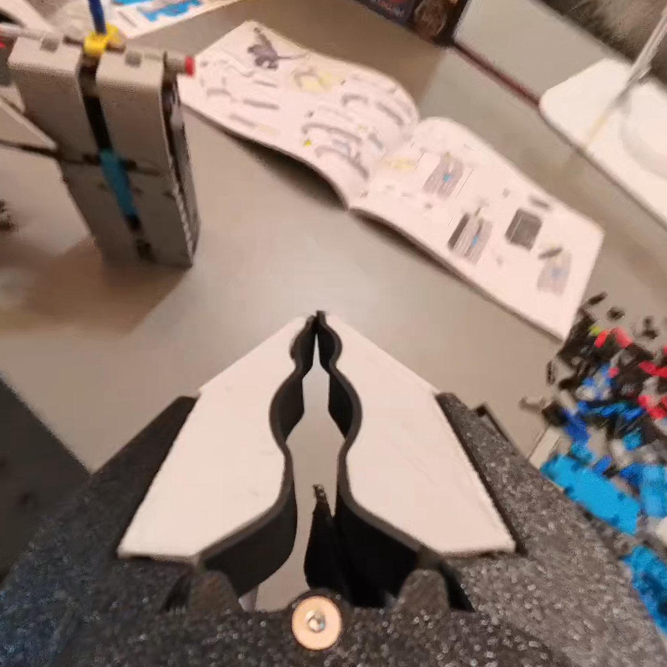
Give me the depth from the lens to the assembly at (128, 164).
approximately 19.6 cm

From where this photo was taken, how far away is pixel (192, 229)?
approximately 25.3 cm

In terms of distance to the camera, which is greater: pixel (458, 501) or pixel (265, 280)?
pixel (265, 280)

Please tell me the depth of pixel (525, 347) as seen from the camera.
approximately 29.8 cm

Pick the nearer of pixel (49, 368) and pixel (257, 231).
pixel (49, 368)

